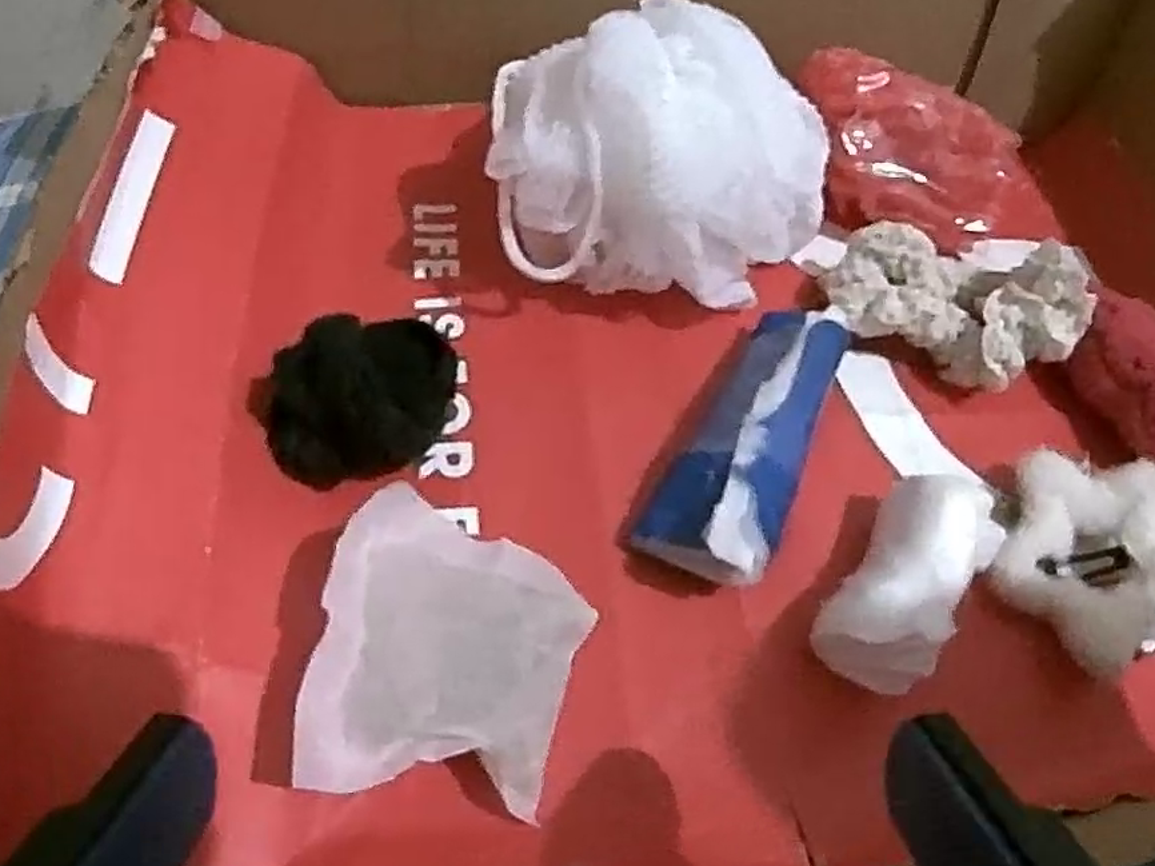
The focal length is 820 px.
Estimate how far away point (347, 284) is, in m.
0.215
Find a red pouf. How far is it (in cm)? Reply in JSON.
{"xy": [1134, 366], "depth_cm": 19.1}
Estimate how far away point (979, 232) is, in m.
0.228
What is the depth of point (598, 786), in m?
0.153
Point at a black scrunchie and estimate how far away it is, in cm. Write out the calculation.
Pixel: (356, 402)
Edge pixels: (267, 396), (448, 411)
Size in pixels = sqrt((448 - 267)^2 + (411 - 396)^2) = 182 px
Actual size: about 4.0 cm
Distance = focal length * actual size / size in pixels = 820 * 4.0 / 182 = 18.0 cm
